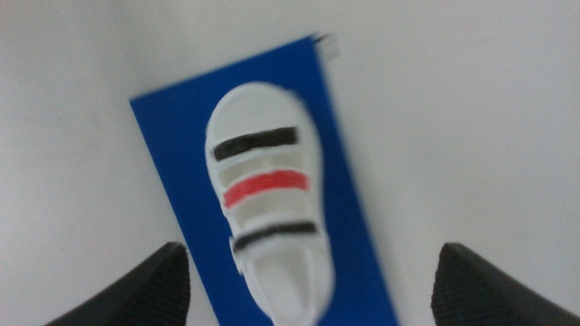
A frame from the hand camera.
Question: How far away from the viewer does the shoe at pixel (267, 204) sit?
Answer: approx. 7.6 inches

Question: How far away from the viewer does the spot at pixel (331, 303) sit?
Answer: approx. 9.2 inches

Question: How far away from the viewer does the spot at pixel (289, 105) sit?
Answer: approx. 8.3 inches

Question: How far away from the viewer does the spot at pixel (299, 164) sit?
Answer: approx. 7.8 inches

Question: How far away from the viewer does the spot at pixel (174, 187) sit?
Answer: approx. 8.9 inches

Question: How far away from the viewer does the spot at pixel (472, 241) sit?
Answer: approx. 9.1 inches

